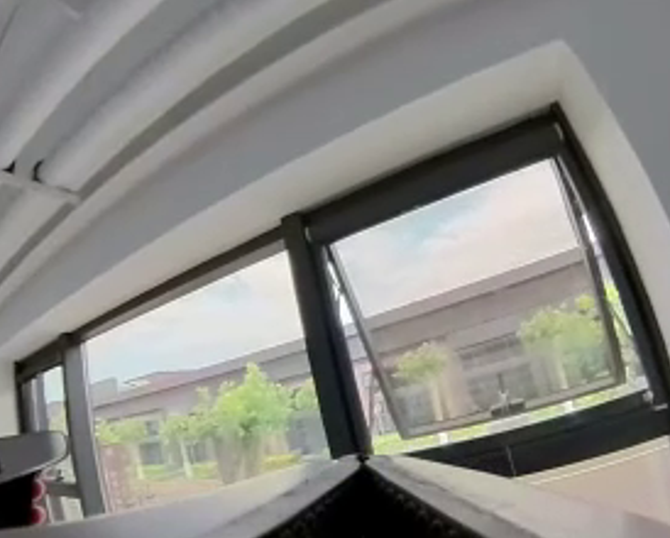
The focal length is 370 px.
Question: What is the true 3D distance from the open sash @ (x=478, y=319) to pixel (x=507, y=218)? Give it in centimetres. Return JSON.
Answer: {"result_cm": 31.3}

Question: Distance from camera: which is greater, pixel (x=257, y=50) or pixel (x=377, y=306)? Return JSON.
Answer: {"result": "pixel (x=377, y=306)"}

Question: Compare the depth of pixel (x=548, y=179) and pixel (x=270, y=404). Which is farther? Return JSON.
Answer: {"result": "pixel (x=270, y=404)"}

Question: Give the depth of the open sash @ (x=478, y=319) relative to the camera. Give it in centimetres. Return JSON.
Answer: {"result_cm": 103.4}

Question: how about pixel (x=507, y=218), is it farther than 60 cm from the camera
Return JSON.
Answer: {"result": true}

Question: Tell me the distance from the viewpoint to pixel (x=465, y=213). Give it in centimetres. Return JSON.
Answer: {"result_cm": 107.3}

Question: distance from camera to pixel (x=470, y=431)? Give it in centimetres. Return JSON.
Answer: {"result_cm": 99.8}

